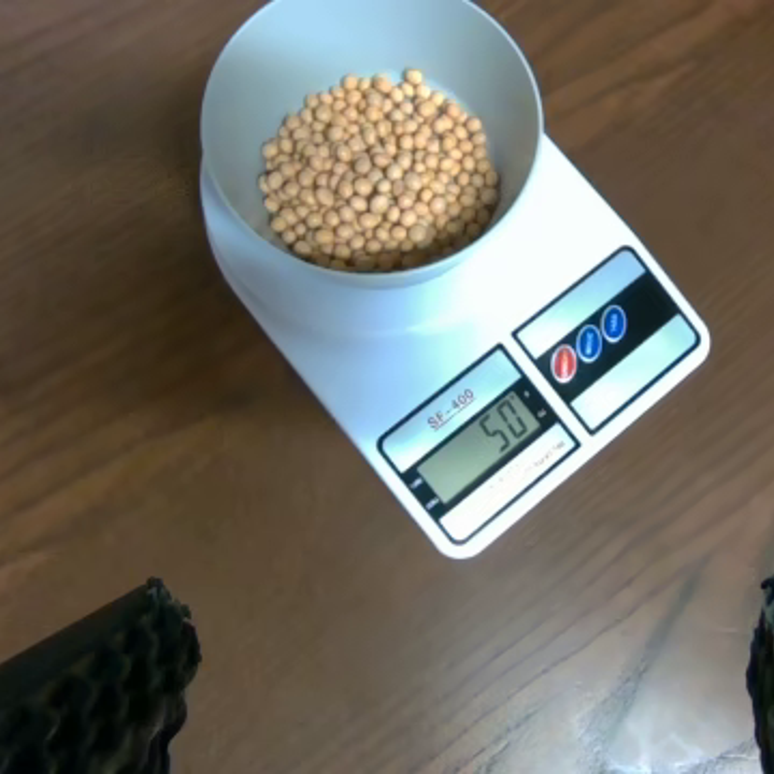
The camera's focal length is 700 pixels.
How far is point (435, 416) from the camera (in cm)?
28.9
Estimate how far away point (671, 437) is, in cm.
31.5
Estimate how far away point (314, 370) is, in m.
0.285
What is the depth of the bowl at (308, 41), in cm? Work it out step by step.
Physical size ≈ 11.7 cm
Edge pixels: (203, 144), (538, 144)
Apparent size = 538 - 203 = 335 px
Distance from the camera = focal length · physical size / apparent size = 700 · 11.7 / 335 = 24.4 cm
